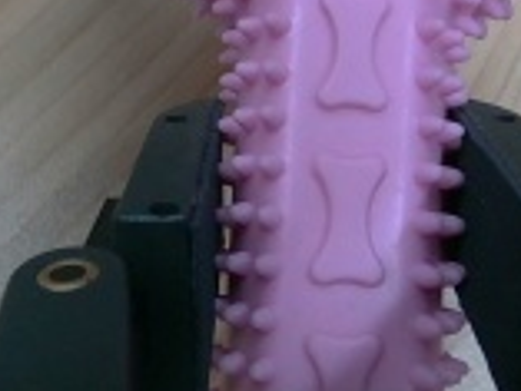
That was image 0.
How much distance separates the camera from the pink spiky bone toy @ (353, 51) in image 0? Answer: About 85 millimetres.
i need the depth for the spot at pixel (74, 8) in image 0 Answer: About 141 millimetres.
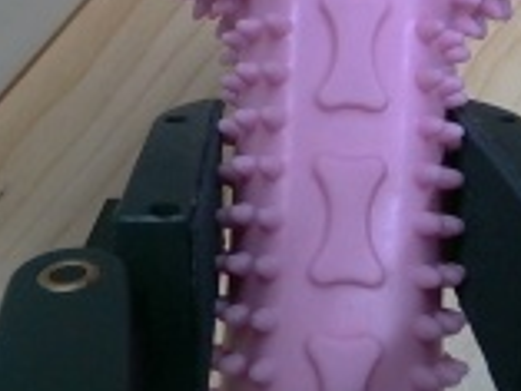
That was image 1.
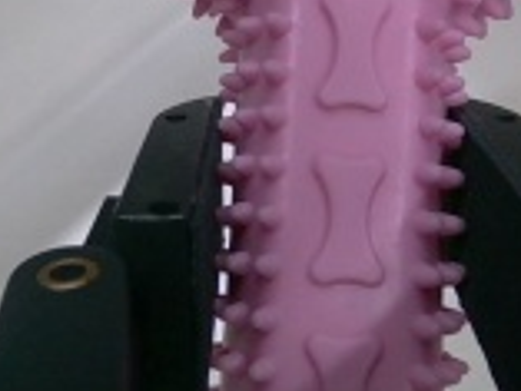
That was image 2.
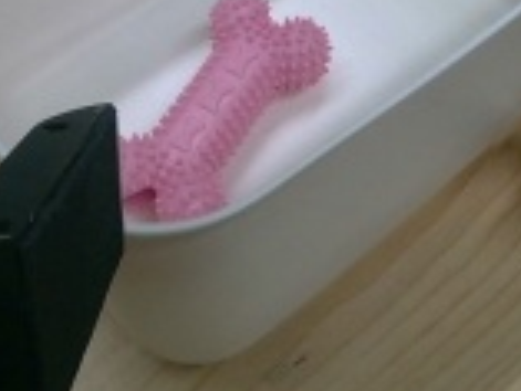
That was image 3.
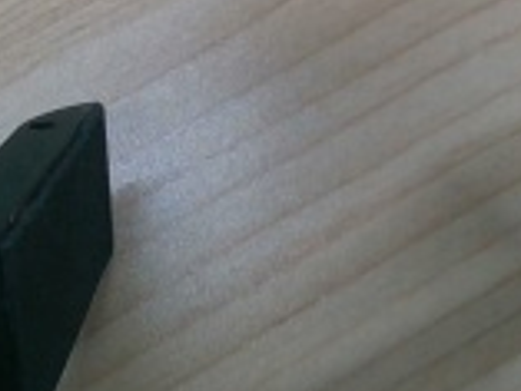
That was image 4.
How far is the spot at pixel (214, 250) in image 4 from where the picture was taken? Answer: About 110 millimetres.
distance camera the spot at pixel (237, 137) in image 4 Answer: About 116 millimetres.
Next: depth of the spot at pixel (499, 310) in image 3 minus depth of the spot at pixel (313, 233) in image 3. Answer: About 93 millimetres.
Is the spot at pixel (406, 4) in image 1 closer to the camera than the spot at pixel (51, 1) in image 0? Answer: Yes.
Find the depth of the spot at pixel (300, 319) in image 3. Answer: About 289 millimetres.
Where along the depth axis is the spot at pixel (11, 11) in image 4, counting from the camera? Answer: About 121 millimetres.
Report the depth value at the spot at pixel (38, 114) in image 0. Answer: About 139 millimetres.
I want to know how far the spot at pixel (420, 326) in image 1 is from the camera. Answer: About 85 millimetres.
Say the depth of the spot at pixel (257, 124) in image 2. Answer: About 86 millimetres.
